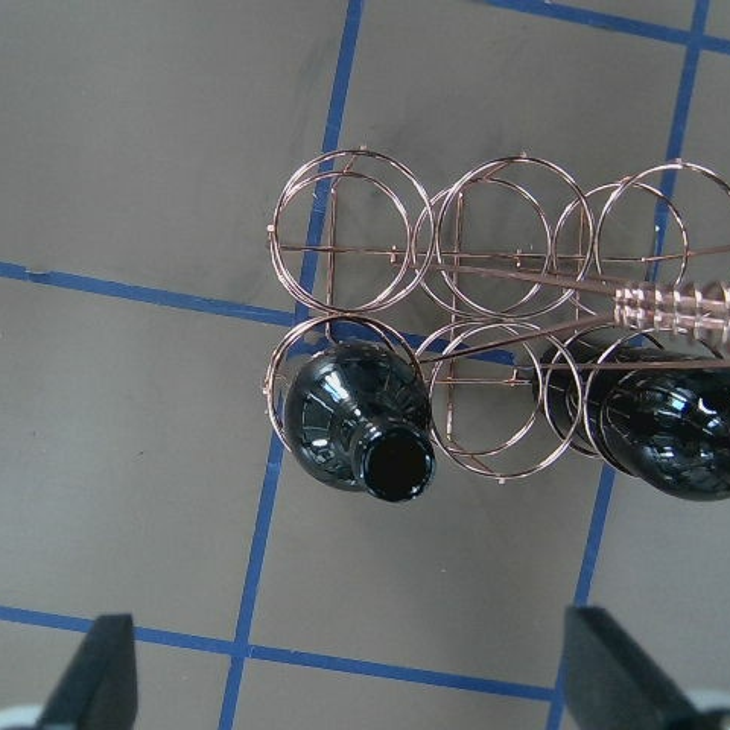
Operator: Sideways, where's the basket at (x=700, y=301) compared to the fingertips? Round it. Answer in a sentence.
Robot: The side-to-side move that centers the gripper on the basket at (x=700, y=301) is 4 inches to the right.
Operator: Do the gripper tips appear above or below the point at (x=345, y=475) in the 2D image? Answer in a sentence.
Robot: The gripper tips appear below the point at (x=345, y=475) in the 2D image.
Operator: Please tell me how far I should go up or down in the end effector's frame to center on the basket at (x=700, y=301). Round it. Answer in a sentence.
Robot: In the wrist camera image, the vertical offset of the basket at (x=700, y=301) from the gripper's pointing line is 3 inches up.
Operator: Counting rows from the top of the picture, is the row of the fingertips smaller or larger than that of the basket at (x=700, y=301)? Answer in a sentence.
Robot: The row number is larger for the fingertips.
